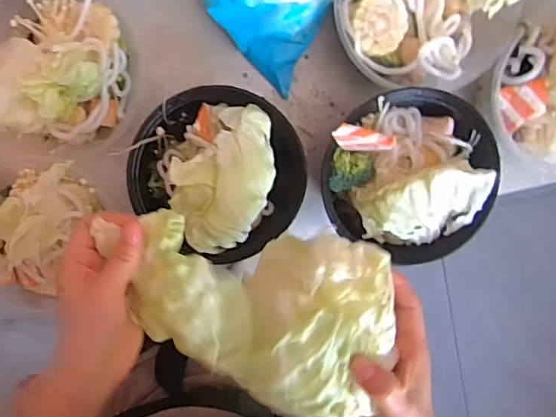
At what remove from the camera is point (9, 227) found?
1.410 feet

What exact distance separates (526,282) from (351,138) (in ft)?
4.28

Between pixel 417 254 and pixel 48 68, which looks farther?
pixel 417 254

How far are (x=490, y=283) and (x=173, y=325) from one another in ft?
4.58

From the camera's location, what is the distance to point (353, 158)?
1.659 feet

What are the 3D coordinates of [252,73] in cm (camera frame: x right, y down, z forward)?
(-3.2, -14.3, 54.4)

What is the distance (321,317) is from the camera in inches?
13.73

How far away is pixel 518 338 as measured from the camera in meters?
1.62

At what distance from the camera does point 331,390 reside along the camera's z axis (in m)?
0.35

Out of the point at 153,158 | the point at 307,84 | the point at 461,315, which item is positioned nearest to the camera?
the point at 153,158

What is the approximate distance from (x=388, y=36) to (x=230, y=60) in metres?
0.16

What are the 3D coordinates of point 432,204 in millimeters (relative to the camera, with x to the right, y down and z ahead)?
(140, -1, 497)

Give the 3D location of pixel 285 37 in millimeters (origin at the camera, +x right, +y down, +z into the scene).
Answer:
(3, -167, 512)

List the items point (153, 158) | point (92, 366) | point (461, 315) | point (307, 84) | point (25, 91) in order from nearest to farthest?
point (92, 366) < point (25, 91) < point (153, 158) < point (307, 84) < point (461, 315)

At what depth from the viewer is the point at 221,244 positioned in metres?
0.48

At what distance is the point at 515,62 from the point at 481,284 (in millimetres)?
1154

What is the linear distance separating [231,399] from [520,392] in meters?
1.51

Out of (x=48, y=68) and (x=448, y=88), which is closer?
(x=48, y=68)

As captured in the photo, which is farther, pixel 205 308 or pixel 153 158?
pixel 153 158

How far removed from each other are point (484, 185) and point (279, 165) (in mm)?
190

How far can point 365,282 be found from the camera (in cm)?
36.9

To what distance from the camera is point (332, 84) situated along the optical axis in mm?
564

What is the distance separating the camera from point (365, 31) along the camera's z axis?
1.627 ft
